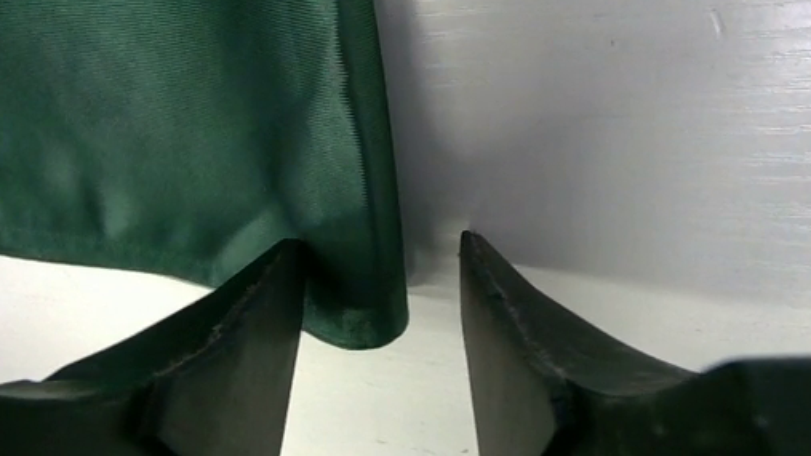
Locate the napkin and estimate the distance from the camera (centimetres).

(130,21), 14.5 centimetres

